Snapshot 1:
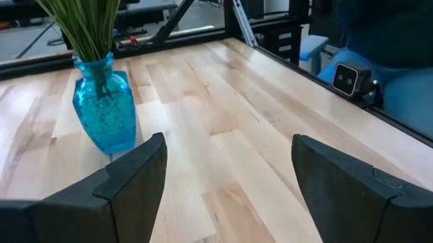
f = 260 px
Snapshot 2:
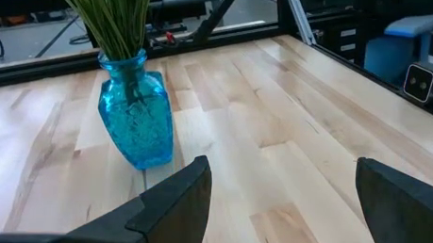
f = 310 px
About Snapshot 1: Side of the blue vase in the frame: left.
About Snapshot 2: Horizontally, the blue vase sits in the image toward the left.
